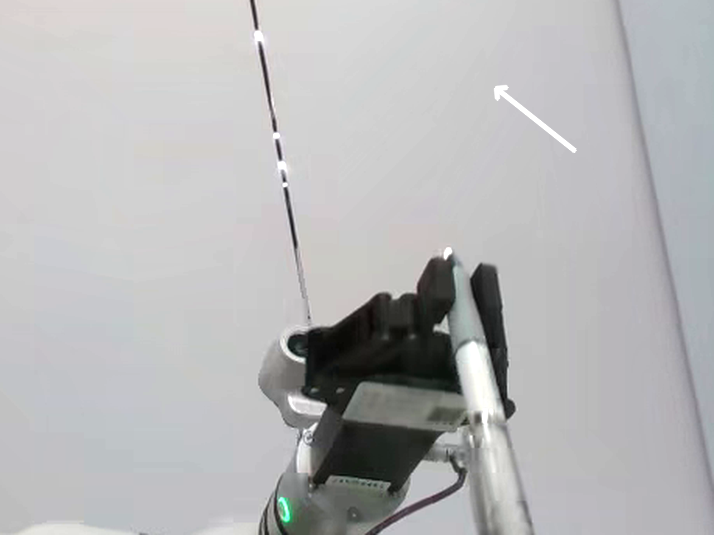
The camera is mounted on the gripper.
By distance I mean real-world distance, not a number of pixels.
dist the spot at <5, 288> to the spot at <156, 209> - 152mm
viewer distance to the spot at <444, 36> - 933mm
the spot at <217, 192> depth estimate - 897mm
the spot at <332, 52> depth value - 922mm
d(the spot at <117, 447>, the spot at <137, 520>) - 69mm
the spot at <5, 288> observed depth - 850mm
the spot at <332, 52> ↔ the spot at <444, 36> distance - 111mm
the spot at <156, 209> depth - 886mm
